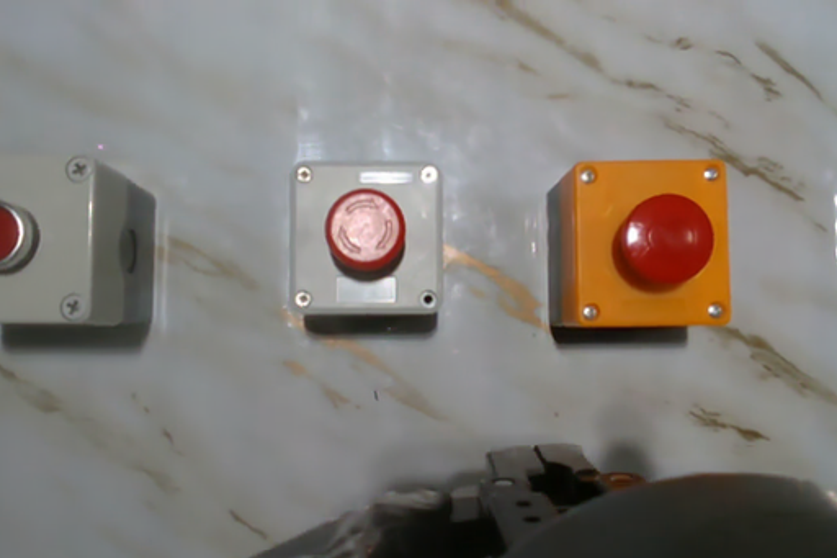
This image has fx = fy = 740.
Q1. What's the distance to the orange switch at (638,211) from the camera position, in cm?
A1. 33.1 centimetres

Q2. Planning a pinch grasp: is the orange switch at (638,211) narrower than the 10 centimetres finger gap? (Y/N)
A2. Y

